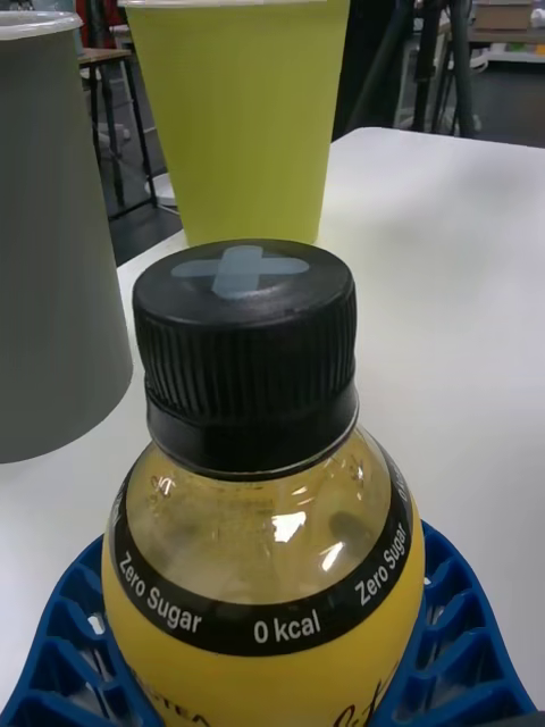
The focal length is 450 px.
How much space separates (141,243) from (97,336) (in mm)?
2042

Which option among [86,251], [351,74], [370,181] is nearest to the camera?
[86,251]

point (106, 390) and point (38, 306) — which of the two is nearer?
point (38, 306)

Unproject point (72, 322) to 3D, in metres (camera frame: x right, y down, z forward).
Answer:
(-0.120, -0.027, 0.269)

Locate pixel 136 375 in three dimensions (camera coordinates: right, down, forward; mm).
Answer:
(-109, 8, 362)

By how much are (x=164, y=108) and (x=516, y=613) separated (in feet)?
1.485

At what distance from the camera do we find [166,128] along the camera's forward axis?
1.357 ft

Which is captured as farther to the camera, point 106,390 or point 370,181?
point 370,181

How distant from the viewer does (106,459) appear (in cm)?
30.0

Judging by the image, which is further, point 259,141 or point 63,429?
point 259,141

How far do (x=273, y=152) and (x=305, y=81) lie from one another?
0.062 meters

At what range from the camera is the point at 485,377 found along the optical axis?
13.66 inches

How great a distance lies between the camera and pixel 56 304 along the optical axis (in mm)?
255

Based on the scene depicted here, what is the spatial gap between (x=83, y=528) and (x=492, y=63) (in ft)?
18.574

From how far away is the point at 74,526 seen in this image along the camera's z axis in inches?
10.39

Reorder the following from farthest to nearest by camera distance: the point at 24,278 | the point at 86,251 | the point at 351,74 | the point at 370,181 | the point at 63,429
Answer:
the point at 351,74 → the point at 370,181 → the point at 63,429 → the point at 86,251 → the point at 24,278

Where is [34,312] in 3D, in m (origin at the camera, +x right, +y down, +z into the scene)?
(-0.131, -0.029, 0.247)

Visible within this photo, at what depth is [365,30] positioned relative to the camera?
4.513 ft

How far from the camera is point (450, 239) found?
524 millimetres

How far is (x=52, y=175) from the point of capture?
0.221 m

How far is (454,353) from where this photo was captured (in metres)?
0.370

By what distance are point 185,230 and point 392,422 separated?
1.067 feet

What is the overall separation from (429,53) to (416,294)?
1.333m
